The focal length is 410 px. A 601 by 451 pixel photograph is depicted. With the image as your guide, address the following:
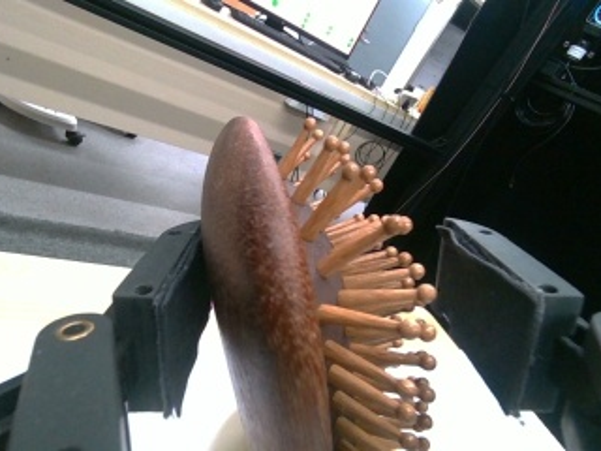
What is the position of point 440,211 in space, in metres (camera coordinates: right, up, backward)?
(0.466, 0.047, -1.384)

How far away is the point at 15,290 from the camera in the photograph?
0.28 metres

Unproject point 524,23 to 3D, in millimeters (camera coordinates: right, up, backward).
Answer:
(619, 559, -1144)

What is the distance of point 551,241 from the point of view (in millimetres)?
1221

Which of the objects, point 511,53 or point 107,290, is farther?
point 511,53

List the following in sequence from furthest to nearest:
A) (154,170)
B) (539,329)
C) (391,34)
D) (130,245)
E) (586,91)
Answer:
1. (391,34)
2. (154,170)
3. (130,245)
4. (586,91)
5. (539,329)

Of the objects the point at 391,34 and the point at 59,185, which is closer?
the point at 59,185

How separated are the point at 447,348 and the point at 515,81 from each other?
3.321 ft

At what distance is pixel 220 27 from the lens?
1.13m

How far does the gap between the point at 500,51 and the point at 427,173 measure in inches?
15.65

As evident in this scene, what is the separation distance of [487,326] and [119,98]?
4.225 feet

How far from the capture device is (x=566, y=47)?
3.919 ft

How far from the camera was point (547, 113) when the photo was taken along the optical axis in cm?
124.4

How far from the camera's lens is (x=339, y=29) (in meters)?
1.59

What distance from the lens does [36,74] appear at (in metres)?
1.06

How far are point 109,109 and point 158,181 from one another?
0.56 m

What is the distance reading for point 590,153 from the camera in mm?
1163
